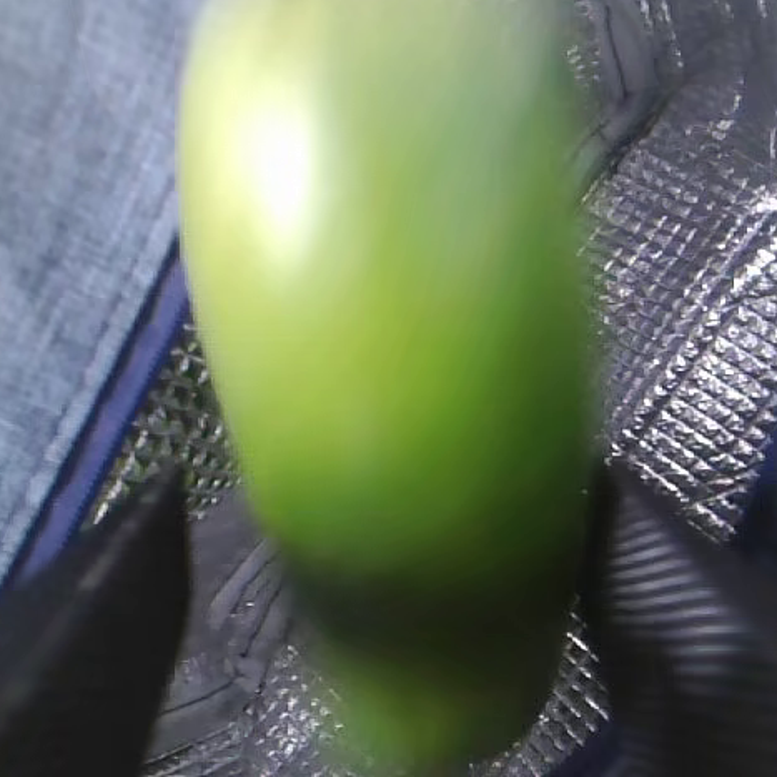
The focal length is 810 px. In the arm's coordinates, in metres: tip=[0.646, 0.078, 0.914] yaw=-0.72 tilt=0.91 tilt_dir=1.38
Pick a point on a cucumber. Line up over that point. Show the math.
Cucumber: at (390, 345)
Going straight down, the gripper lands at: (383, 518)
Offset right in the image ≈ 0.025 m
Offset up in the image ≈ 0.013 m
Image right, in the arm's axes = (cos(yaw), sin(yaw)) = (cos(-0.72), sin(-0.72)) = (0.752, -0.659)
Image up, in the arm's axes = (-sin(yaw), cos(yaw)) = (0.659, 0.752)
Move = offset right · image right + offset up · image up = 0.025 · (0.752, -0.659) + 0.013 · (0.659, 0.752) = (0.027, -0.007) m
New position = tip + move = (0.646, 0.078) + (0.027, -0.007) = (0.673, 0.071) m
Distance to move = √(0.027² + (-0.007)²) = 0.028 m
Lined up to begin with (within 0.02 m)? 0.028 ≥ 0.02, so no
